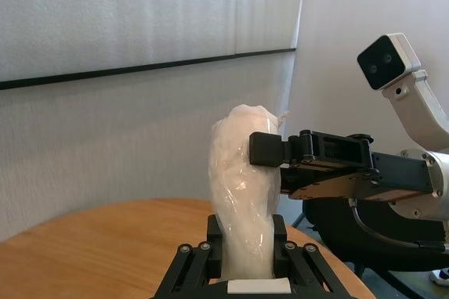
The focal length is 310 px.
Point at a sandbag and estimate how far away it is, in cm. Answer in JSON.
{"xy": [241, 180], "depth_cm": 16.8}
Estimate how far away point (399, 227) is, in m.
1.012
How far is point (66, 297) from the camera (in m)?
0.385
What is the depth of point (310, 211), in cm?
115.1
